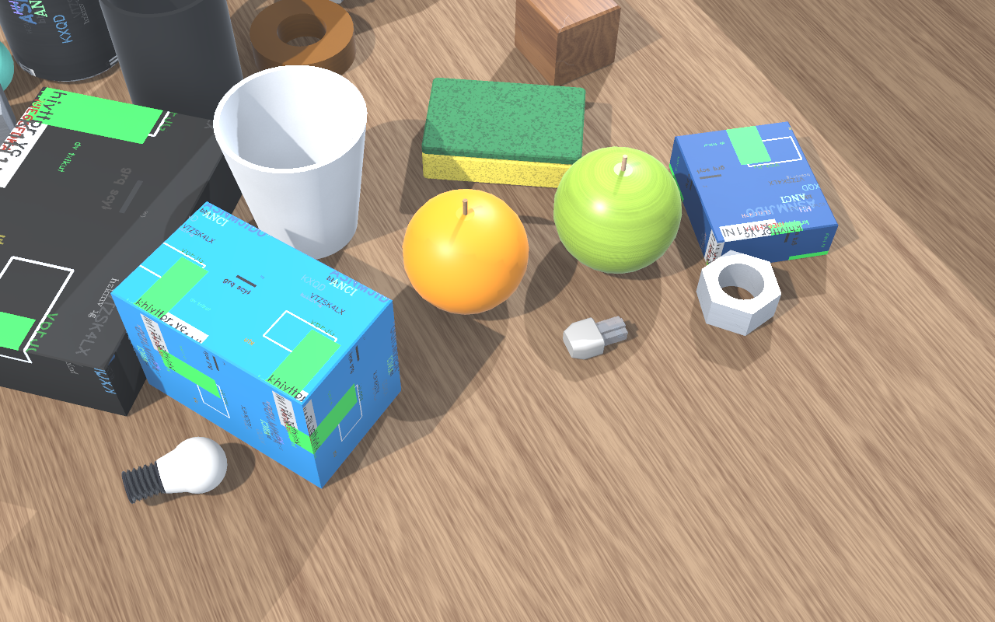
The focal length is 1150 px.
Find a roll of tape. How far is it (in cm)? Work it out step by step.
Position in the image: (299, 24)
Edges: (250, 37), (354, 37)
Apparent span = 354 − 250 = 104 px
Real span ≈ 6.6 cm
Depth = focal length × real span / apparent span = 1150 × 6.6 / 104 = 73.0 cm
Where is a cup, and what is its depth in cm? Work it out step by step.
Position in the image: (292, 137)
Edges: (224, 154), (361, 166)
Apparent span = √((361 − 224)² + (166 − 154)²) = 138 px
Real span ≈ 7.1 cm
Depth = focal length × real span / apparent span = 1150 × 7.1 / 138 = 59.2 cm
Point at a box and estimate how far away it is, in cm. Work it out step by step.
Position in the image: (263, 340)
Edges: (141, 263), (384, 411)
Apparent span = √((384 − 141)² + (411 − 263)²) = 285 px
Real span ≈ 13.9 cm
Depth = focal length × real span / apparent span = 1150 × 13.9 / 285 = 56.1 cm
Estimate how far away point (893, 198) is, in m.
0.69
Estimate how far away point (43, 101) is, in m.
0.67
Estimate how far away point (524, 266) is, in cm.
61.1
